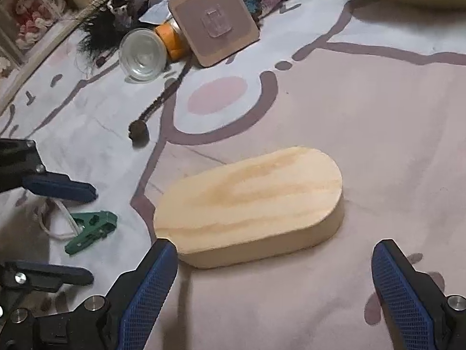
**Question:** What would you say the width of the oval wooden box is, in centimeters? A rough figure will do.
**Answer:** Roughly 5 centimeters.

